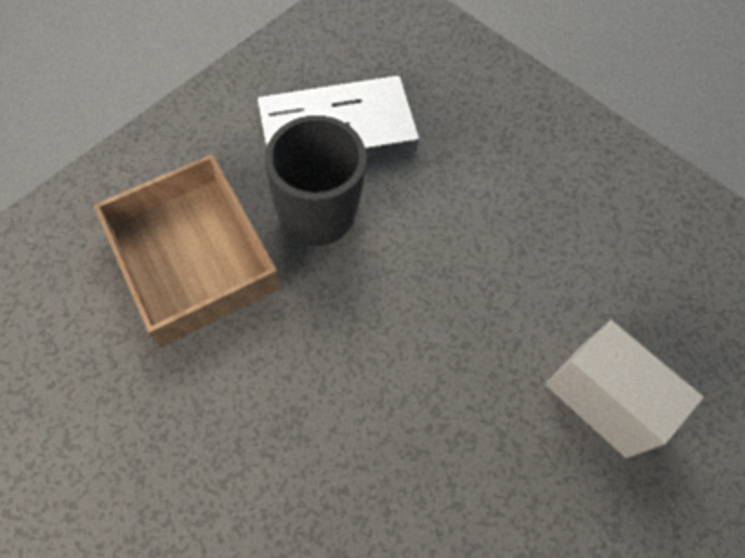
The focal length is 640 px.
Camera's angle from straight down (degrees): 24 degrees
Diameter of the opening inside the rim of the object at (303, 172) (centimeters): 5.9cm
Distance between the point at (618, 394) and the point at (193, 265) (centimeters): 29.6cm
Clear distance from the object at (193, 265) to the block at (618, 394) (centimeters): 19.6cm
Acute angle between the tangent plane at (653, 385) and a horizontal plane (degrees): 0 degrees
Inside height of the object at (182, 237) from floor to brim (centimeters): 3.1cm
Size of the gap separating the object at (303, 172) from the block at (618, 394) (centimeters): 17.2cm
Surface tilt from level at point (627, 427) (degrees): 90 degrees
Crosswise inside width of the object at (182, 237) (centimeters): 8.8cm
